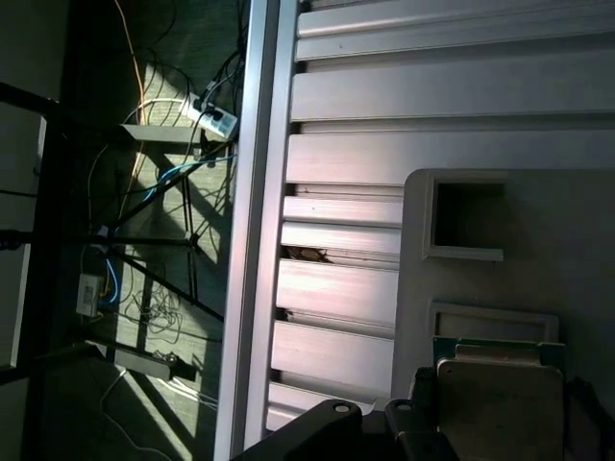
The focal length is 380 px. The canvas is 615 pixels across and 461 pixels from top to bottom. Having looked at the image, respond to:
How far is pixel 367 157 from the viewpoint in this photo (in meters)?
0.22

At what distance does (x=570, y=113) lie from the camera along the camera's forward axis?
0.668 feet

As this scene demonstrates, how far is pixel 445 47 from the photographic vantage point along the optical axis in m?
0.21

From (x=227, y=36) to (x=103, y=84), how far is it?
15.50 inches

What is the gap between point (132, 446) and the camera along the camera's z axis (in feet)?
3.54

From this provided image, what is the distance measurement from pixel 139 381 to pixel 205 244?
17.43 inches

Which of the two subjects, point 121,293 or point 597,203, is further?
point 121,293

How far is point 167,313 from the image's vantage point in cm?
102.8

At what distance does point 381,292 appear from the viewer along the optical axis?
22.1cm

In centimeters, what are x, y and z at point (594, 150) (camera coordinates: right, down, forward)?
(15.5, -4.6, 20.3)

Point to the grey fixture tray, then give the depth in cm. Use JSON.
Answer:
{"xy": [577, 241], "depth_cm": 18.8}

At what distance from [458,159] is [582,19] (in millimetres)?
97

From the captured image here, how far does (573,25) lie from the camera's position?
7.98 inches

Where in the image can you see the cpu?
(500, 407)

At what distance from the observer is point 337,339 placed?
22.9 centimetres

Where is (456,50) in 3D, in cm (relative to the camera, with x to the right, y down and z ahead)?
(8.5, -10.5, 21.4)

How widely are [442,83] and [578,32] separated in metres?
0.07
